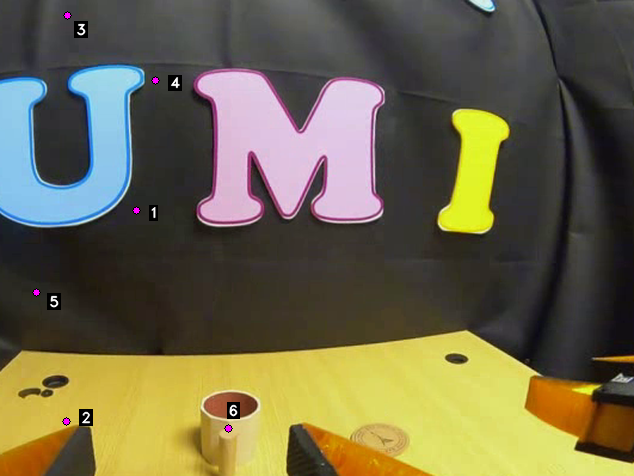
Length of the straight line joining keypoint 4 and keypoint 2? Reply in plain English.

It's about 66.2 centimeters.

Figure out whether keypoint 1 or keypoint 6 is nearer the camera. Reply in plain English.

Keypoint 6 is in front.

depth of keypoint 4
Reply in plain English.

It's roughly 56.5 centimeters from the lens.

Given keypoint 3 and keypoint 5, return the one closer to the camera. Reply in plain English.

Keypoint 3 is closest.

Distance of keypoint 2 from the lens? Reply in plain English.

Looks like 42.5 centimeters.

